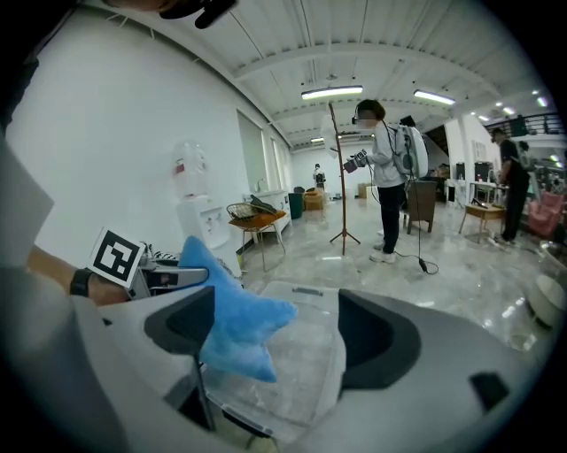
Q1. Less than 10 meters from the camera: is that where the spot at (315, 210) is? True or false?
A1. true

Q2. Which would the camera see as farther away: the spot at (306, 214) or the spot at (254, 180)?
A2. the spot at (306, 214)

Q3. Distance from camera to the spot at (170, 152): does it exceed 0.4 meters? True or false?
A3. true

Q4. Is the spot at (334, 134) at less than 0.7 meters from the camera? True or false?
A4. false

Q5. Give me the range from the camera to the spot at (224, 198).
A5. 1.59 meters

Q6. Could you estimate how far the spot at (228, 119) is from the camera?
A6. 1.64 meters

Q7. Estimate the real-world distance between the spot at (315, 210) and the spot at (306, 214).
A7. 0.62 meters

